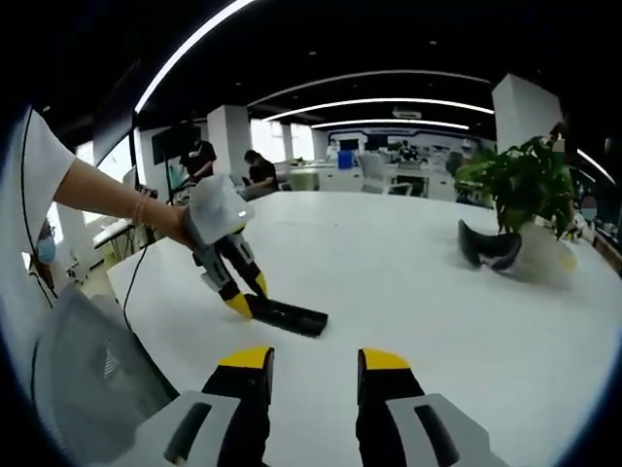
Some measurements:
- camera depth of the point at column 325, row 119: 477.5 centimetres.
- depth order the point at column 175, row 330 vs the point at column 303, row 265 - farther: The point at column 303, row 265.
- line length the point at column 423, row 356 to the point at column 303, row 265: 29.5 centimetres.
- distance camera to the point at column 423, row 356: 20.0 centimetres.
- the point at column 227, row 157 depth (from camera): 322.0 centimetres.
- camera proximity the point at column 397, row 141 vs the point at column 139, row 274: The point at column 139, row 274.
